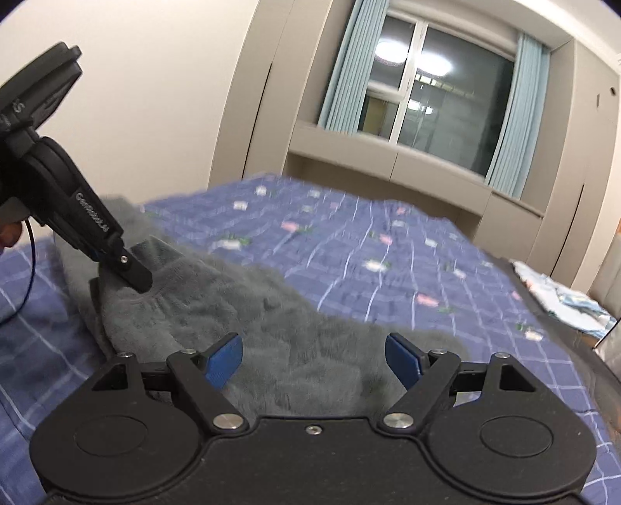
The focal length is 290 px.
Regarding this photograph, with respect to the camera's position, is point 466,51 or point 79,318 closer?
point 79,318

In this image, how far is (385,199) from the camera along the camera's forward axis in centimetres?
187.5

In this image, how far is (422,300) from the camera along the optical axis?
18.12 inches

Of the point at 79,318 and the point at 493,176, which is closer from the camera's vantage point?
the point at 79,318

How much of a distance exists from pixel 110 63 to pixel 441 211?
2065 millimetres

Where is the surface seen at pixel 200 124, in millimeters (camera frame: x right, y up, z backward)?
(-733, 915, -1604)

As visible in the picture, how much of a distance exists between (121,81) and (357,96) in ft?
5.453

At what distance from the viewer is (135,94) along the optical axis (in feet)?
3.306

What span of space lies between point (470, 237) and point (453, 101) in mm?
1316

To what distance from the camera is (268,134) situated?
1.770m

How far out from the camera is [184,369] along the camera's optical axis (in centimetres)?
7.9

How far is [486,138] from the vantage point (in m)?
2.084

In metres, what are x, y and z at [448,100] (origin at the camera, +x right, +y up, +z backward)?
(1.176, 1.467, -2.043)

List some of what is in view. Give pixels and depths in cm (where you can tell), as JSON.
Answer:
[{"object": "pants", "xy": [294, 333], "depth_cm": 24.4}, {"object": "curtained window", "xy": [434, 101]}]

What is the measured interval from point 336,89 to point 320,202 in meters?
1.492

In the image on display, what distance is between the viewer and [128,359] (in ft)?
0.262

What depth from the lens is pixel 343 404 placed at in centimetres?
18.9

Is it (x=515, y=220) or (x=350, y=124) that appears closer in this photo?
(x=515, y=220)
